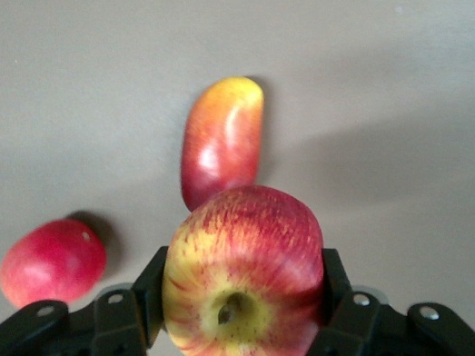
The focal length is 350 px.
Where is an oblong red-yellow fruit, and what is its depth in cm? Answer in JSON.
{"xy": [220, 143], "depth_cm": 27.3}
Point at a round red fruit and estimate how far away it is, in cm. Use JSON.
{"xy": [52, 261], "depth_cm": 28.6}
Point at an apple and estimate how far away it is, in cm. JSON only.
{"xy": [242, 270], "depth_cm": 12.5}
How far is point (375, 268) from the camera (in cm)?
33.6
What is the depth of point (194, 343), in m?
0.13
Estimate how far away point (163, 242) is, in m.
0.34
